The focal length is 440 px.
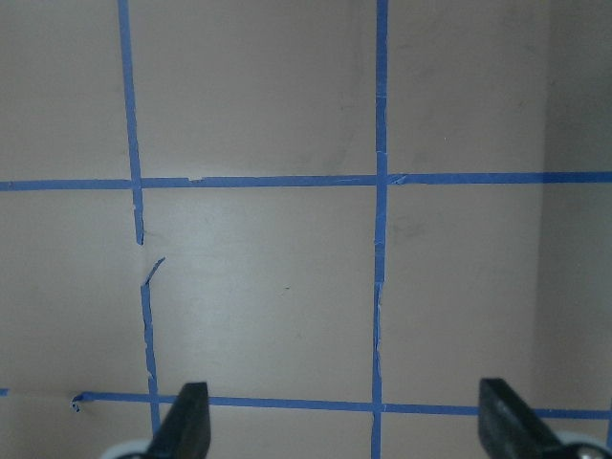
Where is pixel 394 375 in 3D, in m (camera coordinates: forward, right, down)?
(0.465, 0.090, 0.153)

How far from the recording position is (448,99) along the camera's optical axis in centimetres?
40.8

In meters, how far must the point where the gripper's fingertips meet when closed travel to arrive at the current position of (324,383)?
0.333

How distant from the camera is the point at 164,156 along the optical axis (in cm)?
44.5

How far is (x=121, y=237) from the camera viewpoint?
46.7 centimetres

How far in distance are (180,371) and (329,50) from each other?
1.208 ft

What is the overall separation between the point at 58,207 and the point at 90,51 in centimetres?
16.3

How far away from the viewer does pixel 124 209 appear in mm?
460

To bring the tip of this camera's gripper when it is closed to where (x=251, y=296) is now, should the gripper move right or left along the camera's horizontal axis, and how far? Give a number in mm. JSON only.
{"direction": "left", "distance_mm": 71}

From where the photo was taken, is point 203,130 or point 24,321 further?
point 24,321

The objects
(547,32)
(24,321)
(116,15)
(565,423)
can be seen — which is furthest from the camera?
(24,321)

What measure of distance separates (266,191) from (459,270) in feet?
0.674

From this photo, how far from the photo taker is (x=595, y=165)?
1.334 feet

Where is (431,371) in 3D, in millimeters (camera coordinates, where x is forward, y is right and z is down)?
(460, 128, 147)

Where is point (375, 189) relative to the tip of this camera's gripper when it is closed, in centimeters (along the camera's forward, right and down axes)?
(27.1, 5.3, -9.6)

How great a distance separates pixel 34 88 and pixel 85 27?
0.082m

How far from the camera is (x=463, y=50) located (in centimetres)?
39.9

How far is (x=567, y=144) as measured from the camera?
0.405 metres

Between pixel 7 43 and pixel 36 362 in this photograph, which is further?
pixel 36 362

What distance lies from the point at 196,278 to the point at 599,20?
1.462 ft

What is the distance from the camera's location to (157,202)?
455mm

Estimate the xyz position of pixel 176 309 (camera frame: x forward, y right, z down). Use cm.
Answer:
(47.6, -14.1, 8.5)

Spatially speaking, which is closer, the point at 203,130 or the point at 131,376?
the point at 203,130

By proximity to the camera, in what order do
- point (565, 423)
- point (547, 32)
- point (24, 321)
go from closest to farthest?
point (547, 32), point (565, 423), point (24, 321)

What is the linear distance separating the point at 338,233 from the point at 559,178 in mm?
211

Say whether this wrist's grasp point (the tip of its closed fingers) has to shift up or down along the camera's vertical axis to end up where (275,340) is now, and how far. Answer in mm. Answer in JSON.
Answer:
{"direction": "down", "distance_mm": 60}

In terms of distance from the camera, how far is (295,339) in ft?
1.539
